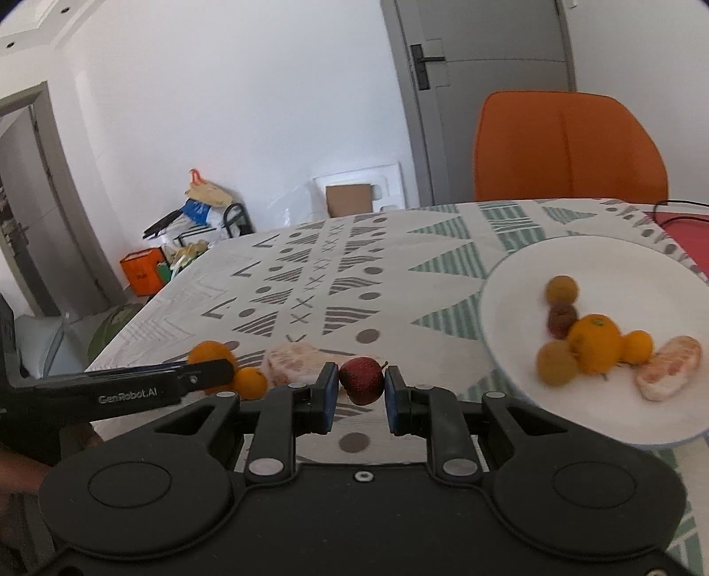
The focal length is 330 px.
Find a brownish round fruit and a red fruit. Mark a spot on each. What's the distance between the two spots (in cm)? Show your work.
Brownish round fruit: at (562, 289), depth ~ 21.8 cm
Red fruit: at (360, 375), depth ~ 12.7 cm
Offset in the image plane ~ 15.5 cm
Depth offset = 21.8 - 12.7 = 9.1 cm
Total distance = sqrt(offset in the image plane**2 + depth offset**2) = sqrt(15.5**2 + 9.1**2) = 18.0 cm
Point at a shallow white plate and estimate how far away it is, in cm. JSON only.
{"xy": [629, 282], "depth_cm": 21.1}
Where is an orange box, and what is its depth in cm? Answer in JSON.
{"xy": [138, 266], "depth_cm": 204.0}
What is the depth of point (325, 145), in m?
1.563
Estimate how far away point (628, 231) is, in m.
0.295
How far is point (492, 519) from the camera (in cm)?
4.1
